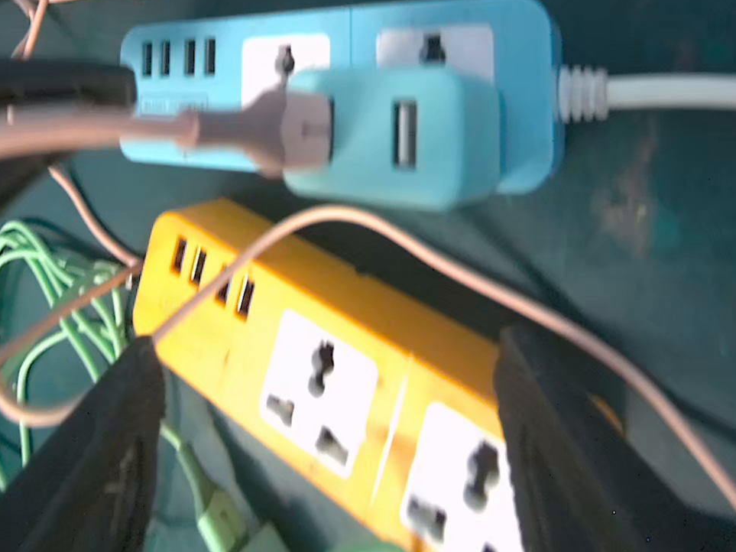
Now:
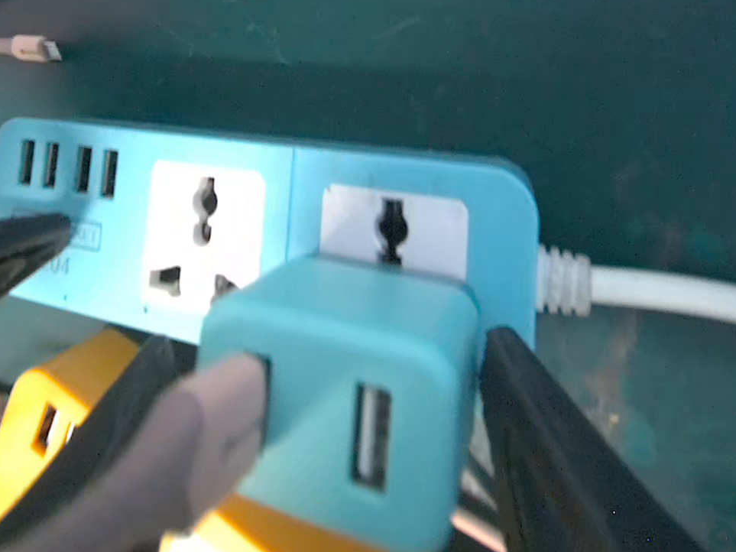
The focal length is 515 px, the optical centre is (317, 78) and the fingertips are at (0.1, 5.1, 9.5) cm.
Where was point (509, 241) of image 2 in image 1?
[527, 50]
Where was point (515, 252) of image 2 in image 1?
[533, 57]
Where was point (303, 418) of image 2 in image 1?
[357, 132]
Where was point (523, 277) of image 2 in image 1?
[541, 77]
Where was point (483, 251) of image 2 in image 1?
[507, 62]
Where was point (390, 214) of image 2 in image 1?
[431, 49]
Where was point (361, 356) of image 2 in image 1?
[396, 83]
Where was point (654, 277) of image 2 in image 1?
[665, 78]
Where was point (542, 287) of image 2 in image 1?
[564, 97]
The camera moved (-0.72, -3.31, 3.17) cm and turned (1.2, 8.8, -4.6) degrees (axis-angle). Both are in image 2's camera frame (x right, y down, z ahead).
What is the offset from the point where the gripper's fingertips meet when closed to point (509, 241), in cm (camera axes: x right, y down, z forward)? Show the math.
In image 1: (527, 50)
Lens distortion: small, but non-square pixels can throw off triangulation
Depth ≈ 10.7 cm
Right of the camera ≈ 4.0 cm
Down from the camera ≈ 3.2 cm
From the fingertips = (right, down, depth) - fingertips = (4.0, 3.2, 10.7) - (0.1, 5.1, 9.5) = (3.9, -1.9, 1.2) cm
Would the fingertips close on that exact spot? no
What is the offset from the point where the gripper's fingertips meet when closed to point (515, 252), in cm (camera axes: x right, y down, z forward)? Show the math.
In image 1: (533, 57)
Lens distortion: small, but non-square pixels can throw off triangulation
Depth ≈ 10.6 cm
Right of the camera ≈ 4.1 cm
Down from the camera ≈ 3.3 cm
From the fingertips = (right, down, depth) - fingertips = (4.1, 3.3, 10.6) - (0.1, 5.1, 9.5) = (4.0, -1.8, 1.1) cm
Would the fingertips close on that exact spot? no
